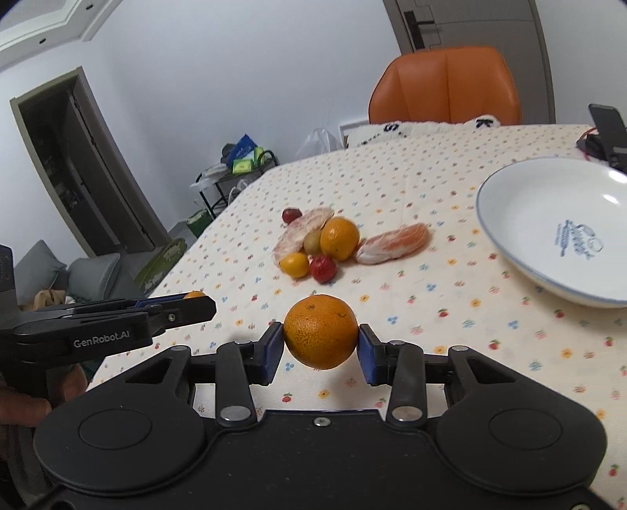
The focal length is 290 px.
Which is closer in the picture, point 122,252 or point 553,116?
point 553,116

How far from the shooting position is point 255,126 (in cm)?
183.4

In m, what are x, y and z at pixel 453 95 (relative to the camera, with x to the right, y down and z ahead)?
(0.372, -0.468, 0.680)

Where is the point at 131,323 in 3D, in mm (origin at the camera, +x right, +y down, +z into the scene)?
(-104, 34, 133)

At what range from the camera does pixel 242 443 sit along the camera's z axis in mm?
47

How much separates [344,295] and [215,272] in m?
0.18

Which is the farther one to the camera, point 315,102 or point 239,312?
point 315,102

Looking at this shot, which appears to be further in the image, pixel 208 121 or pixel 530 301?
pixel 208 121

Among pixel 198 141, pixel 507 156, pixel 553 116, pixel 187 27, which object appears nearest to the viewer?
pixel 507 156

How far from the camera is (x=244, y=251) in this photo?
36.7 cm

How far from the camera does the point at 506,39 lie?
1.01 metres

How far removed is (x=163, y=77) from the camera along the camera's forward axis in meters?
1.69

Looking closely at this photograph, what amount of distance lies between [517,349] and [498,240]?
0.265 feet

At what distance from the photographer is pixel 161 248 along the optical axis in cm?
259.6

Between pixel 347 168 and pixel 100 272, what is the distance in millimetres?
1443

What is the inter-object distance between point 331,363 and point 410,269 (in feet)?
0.46

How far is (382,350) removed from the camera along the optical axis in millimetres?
102

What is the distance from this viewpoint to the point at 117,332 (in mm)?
125

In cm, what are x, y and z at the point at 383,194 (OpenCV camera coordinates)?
(7.6, -8.1, 35.5)

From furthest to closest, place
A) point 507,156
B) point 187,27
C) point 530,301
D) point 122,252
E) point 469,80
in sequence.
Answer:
point 122,252 → point 187,27 → point 469,80 → point 507,156 → point 530,301

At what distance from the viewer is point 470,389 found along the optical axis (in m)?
0.06

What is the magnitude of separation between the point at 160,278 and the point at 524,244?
2403 millimetres

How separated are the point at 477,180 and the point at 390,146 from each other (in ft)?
0.74
